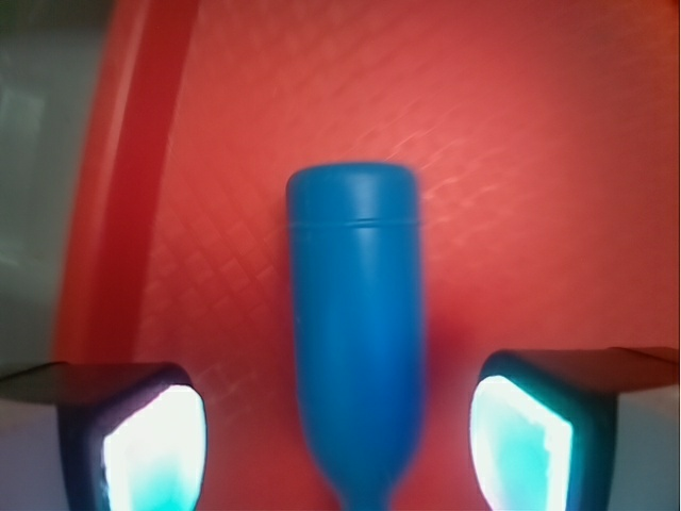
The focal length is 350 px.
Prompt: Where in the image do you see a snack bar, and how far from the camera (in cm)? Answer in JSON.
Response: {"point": null, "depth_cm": null}

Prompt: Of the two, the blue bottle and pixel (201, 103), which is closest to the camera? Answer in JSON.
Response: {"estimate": "blue bottle"}

